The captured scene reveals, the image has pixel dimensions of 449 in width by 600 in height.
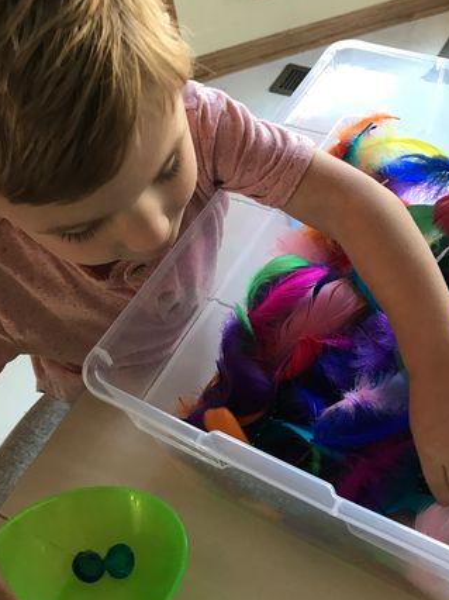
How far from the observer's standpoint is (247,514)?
0.61m

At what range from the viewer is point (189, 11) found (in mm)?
1519

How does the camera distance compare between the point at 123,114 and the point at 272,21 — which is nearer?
the point at 123,114

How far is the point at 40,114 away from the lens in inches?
16.8

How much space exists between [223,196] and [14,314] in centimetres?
22

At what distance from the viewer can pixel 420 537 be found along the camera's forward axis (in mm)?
488

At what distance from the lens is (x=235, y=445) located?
55 cm

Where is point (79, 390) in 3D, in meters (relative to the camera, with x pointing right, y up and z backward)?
(-0.16, -0.10, -0.82)

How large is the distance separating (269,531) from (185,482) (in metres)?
0.08

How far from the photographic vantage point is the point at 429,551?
1.59 ft

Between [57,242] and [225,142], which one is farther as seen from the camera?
[225,142]

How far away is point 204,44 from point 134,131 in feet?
3.91

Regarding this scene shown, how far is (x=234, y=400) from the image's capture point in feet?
2.06

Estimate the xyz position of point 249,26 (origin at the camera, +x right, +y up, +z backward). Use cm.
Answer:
(5, 57, -157)

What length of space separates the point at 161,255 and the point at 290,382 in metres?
0.17

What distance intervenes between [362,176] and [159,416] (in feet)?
0.87

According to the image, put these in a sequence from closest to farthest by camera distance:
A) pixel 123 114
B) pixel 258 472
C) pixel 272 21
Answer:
1. pixel 123 114
2. pixel 258 472
3. pixel 272 21

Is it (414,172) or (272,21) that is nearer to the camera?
(414,172)

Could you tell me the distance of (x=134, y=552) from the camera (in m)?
0.59

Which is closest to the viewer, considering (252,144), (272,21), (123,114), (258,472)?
(123,114)

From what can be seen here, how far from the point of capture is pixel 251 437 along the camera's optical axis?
62 cm

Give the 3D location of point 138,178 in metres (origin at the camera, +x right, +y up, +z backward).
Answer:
(-0.06, 0.08, -0.49)

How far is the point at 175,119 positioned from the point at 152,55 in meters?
0.05
